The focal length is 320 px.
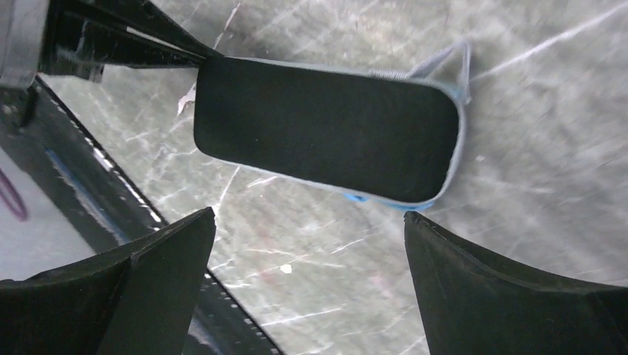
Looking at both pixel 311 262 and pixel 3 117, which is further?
pixel 3 117

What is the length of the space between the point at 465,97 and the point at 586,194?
0.092 metres

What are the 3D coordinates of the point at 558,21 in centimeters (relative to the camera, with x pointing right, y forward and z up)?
(13.5, 17.9, 8.7)

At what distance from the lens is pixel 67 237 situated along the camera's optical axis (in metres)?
0.406

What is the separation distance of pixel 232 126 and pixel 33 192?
0.365 meters

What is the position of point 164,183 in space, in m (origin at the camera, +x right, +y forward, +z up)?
(-0.158, 0.325, -0.008)

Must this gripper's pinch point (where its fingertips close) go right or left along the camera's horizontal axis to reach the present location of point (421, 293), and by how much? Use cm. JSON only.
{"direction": "right", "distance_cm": 4.4}

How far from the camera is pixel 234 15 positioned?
25.5 cm

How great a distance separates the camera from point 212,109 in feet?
0.761

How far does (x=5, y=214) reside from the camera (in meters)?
0.456

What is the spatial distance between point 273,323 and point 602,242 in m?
0.265

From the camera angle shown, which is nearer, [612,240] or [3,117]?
[612,240]

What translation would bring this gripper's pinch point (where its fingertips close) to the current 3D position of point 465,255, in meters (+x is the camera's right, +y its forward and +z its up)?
(0.046, -0.060, -0.004)

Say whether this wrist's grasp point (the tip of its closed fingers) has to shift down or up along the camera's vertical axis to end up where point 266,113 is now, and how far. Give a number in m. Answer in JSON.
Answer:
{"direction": "up", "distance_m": 0.062}

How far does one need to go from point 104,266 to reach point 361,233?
19.5cm

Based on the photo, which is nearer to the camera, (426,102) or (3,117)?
(426,102)

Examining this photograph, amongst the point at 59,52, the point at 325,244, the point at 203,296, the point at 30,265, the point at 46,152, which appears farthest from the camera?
the point at 30,265

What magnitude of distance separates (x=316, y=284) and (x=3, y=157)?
1.512 feet

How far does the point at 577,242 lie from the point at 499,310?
0.178 m

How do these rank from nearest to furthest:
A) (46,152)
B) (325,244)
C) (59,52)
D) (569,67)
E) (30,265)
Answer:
(59,52)
(569,67)
(325,244)
(46,152)
(30,265)

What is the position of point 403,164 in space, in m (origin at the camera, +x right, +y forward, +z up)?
(0.055, 0.213, 0.008)

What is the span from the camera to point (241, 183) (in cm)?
28.8

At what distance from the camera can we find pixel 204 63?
23.1 cm

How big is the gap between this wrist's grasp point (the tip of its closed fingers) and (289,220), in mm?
130

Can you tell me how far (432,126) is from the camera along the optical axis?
0.206 m

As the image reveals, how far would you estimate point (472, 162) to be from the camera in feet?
0.695

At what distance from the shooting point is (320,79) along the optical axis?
0.219 m
